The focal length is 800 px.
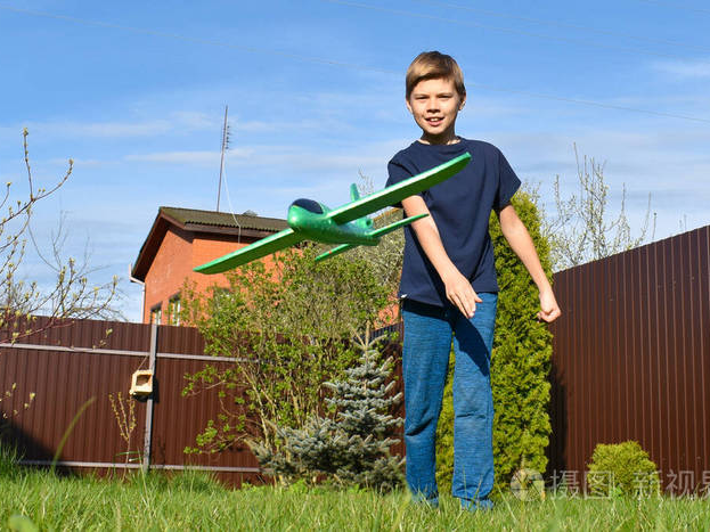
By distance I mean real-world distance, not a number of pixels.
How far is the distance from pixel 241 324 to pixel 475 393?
714 cm

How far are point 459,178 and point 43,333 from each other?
7.87 m

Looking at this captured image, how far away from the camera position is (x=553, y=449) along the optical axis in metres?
7.47

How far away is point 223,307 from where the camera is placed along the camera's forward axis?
9.71 meters

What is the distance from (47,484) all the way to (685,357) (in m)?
4.79

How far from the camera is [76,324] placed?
981 centimetres

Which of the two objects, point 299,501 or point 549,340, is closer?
point 299,501

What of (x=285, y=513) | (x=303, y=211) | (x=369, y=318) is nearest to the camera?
(x=303, y=211)

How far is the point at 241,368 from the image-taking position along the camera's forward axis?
381 inches

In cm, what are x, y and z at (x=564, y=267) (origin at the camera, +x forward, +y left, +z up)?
(1807, -476, -3)

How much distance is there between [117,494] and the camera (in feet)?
9.30

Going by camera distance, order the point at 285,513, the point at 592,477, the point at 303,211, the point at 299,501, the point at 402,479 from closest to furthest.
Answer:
the point at 303,211
the point at 285,513
the point at 299,501
the point at 592,477
the point at 402,479

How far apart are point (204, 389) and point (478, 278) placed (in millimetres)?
7678

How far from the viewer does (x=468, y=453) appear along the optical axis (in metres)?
2.78

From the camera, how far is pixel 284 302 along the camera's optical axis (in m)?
9.61

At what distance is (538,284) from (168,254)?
56.6ft

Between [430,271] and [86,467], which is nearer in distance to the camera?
[430,271]

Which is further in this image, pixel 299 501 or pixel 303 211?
pixel 299 501

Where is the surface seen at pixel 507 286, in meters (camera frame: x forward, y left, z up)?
(6.87, -1.32, -0.18)

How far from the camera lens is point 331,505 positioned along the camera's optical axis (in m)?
2.58

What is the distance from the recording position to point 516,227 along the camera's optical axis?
3.06m

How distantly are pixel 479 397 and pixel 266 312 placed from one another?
7.09m

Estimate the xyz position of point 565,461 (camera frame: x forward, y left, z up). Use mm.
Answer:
(7347, -1946, -1809)
